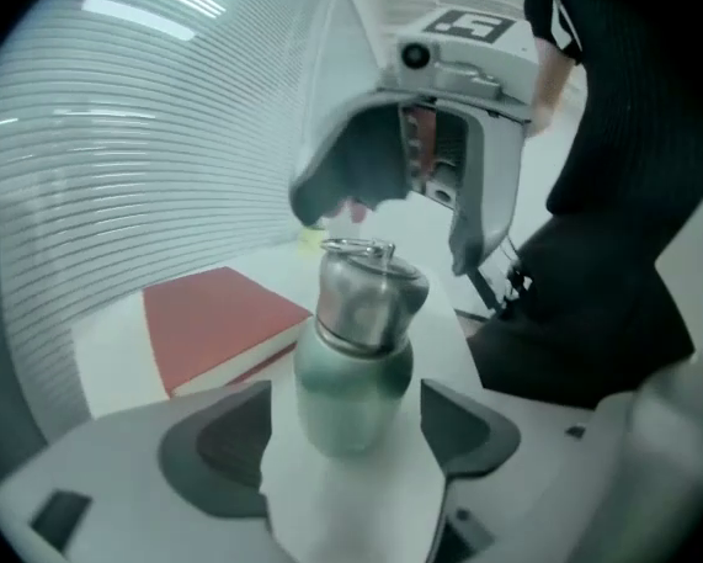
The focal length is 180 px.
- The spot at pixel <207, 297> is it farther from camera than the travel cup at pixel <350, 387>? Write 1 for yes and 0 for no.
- 1
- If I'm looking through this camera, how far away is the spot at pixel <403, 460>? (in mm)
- Maybe 106mm.
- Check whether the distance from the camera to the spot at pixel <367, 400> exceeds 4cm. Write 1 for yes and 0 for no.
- 1
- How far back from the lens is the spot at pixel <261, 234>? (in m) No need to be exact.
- Depth: 0.60m.
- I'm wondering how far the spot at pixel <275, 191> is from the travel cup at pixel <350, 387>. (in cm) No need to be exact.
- Around 69cm.
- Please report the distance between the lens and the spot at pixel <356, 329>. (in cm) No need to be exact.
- Roughly 8cm from the viewpoint.
